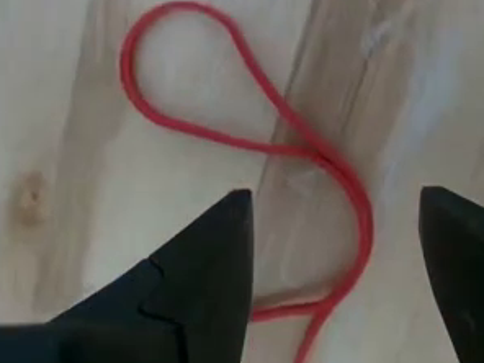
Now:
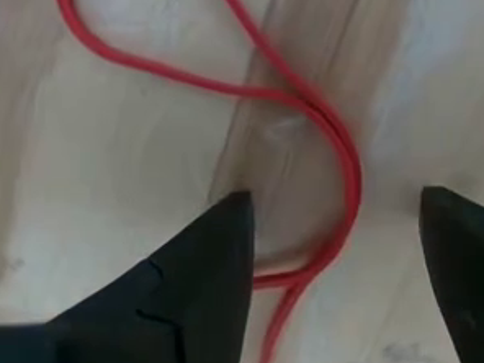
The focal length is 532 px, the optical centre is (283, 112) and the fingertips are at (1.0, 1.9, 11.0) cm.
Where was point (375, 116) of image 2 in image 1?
[384, 167]
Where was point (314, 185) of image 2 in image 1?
[333, 226]
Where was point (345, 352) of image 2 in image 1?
out of view
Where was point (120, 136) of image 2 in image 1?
[171, 184]
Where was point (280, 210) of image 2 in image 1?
[304, 247]
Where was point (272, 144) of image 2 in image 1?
[295, 192]
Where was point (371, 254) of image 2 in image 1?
[387, 286]
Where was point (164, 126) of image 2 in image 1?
[206, 179]
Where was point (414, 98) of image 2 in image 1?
[414, 152]
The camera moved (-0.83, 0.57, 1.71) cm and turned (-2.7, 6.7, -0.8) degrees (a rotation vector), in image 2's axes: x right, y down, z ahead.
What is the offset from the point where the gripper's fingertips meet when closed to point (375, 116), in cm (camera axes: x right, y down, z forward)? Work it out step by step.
Same point in image 1: (384, 167)
Lens distortion: small
With the camera's turn undone = (384, 167) rotated by (2.7, -6.7, 0.8) degrees = (320, 142)
Shift in x = 320 - 375 = -55 px
Pixels from centre = 320 - 283 = 37 px
Depth = (focal length * move right - pixels from centre * move ahead) / shift = (532 * (-0.83) - 37 * 1.71) / (-55) = (-441.56 - 63.27) / (-55) = -504.83 / (-55) = 9.2 cm
Right of the camera = (x - centre x) * depth / focal length = (375 - 283) * 9.2 / 532 = 1.6 cm
Down from the camera = (y - centre y) * depth / focal length = (116 - 112) * 9.2 / 532 = 0.1 cm
Offset = (right, down, depth) - fingertips = (1.6, 0.1, 9.2) - (1.0, 1.9, 11.0) = (0.6, -1.8, -1.8) cm
Would the fingertips close on that exact spot? no
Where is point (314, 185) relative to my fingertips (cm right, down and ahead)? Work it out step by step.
Same point in image 1: (333, 226)
Lens distortion: small
With the camera's turn undone = (333, 226) rotated by (2.7, -6.7, 0.8) degrees = (269, 200)
Shift in x = 269 - 314 = -45 px
Pixels from centre = 269 - 283 = -14 px
Depth = (focal length * move right - pixels from centre * move ahead) / shift = (532 * (-0.83) - (-14) * 1.71) / (-45) = (-441.56 - (-23.94)) / (-45) = -417.62 / (-45) = 9.3 cm
Right of the camera = (x - centre x) * depth / focal length = (314 - 283) * 9.3 / 532 = 0.5 cm
Down from the camera = (y - centre y) * depth / focal length = (185 - 112) * 9.3 / 532 = 1.3 cm
Offset = (right, down, depth) - fingertips = (0.5, 1.3, 9.3) - (1.0, 1.9, 11.0) = (-0.5, -0.6, -1.7) cm
Would the fingertips close on that exact spot? maybe
